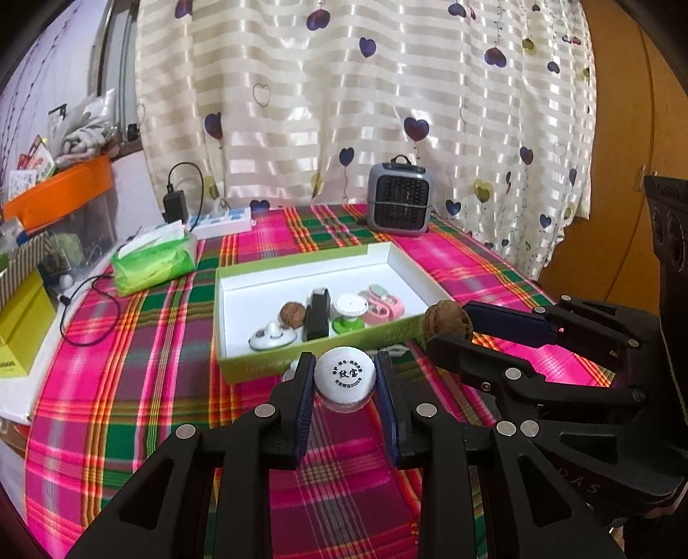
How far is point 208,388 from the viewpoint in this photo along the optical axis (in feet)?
0.670

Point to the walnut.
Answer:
[447,327]

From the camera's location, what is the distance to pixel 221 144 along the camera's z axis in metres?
0.442

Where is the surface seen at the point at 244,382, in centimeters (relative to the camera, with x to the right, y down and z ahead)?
(-8.8, 8.1, 21.4)

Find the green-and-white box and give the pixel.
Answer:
(240, 366)

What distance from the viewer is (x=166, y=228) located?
325mm

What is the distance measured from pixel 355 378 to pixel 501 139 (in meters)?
0.790

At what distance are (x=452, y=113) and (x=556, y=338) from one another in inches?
23.75

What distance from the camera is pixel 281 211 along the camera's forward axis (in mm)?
566

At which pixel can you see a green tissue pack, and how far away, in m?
[152, 260], 0.311 m

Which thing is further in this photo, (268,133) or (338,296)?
(268,133)

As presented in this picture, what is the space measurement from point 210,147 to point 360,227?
1.187 ft

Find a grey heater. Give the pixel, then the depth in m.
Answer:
[400, 199], 0.438 m

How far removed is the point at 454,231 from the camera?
1.760 feet

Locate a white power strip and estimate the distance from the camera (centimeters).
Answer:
[223, 221], 45.1 centimeters

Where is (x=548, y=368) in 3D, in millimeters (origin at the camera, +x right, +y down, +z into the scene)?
(235, 88, 229)

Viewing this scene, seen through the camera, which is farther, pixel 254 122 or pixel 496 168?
pixel 496 168

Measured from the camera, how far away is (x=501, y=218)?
0.766 m

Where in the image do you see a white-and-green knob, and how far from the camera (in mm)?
(350, 311), 252 mm

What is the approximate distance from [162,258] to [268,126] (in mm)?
331

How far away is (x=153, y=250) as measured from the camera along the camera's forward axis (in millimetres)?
318

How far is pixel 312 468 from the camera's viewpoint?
6.25 inches
